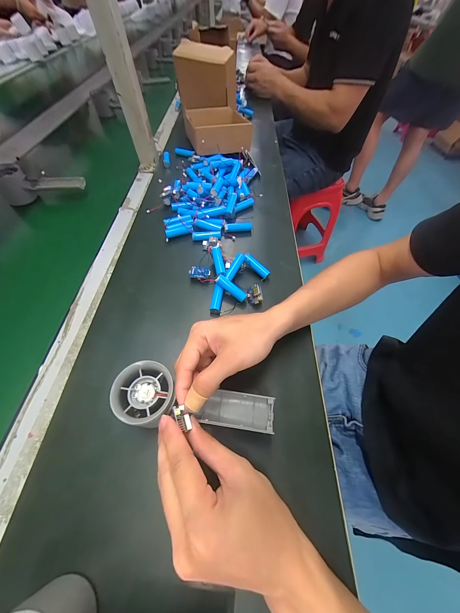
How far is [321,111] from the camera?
759 millimetres

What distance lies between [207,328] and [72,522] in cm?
21.8

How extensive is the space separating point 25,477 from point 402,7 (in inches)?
43.74

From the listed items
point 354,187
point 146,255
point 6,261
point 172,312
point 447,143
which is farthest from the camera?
point 447,143

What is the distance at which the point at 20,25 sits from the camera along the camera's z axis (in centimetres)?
101.0

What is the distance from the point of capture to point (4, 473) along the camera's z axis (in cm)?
21.9

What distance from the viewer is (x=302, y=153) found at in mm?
888

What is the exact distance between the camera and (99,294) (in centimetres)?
33.5

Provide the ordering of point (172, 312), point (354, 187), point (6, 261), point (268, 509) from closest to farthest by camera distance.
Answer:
point (268, 509) < point (172, 312) < point (6, 261) < point (354, 187)

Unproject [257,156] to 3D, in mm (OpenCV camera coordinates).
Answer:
(69, -385, 572)

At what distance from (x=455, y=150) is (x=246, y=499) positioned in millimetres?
2906

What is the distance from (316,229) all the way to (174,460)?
62.28 inches

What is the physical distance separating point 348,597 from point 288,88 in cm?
110.4

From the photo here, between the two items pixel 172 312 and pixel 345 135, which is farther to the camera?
pixel 345 135

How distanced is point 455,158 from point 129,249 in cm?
277.1

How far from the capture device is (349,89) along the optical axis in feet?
2.28

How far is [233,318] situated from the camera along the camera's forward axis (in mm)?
231

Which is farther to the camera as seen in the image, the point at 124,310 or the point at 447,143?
the point at 447,143

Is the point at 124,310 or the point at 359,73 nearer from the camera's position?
the point at 124,310

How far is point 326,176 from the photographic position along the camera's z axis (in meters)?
0.94

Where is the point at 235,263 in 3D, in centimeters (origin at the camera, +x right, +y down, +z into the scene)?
(0.8, -6.7, 34.7)

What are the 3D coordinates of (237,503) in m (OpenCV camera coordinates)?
(0.005, 0.131, 0.149)

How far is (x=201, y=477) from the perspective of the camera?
0.16 m
